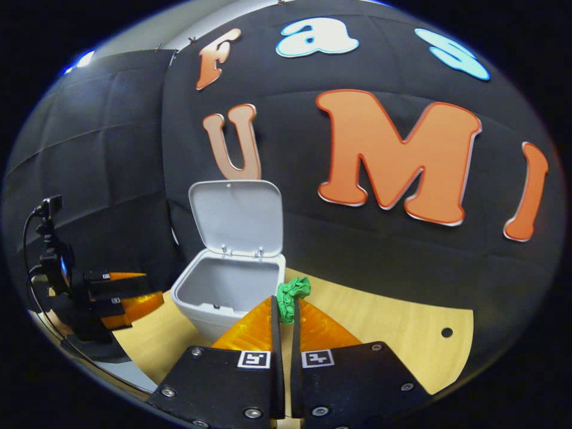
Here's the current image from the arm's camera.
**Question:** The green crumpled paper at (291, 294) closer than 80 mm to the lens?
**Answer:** no

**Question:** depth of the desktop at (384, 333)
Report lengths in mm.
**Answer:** 417 mm

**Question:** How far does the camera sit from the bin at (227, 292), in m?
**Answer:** 0.499 m

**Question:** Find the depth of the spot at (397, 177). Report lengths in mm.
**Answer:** 346 mm

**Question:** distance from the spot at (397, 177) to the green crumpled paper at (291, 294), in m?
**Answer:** 0.348 m

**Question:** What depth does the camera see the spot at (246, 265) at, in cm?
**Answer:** 44.3 cm

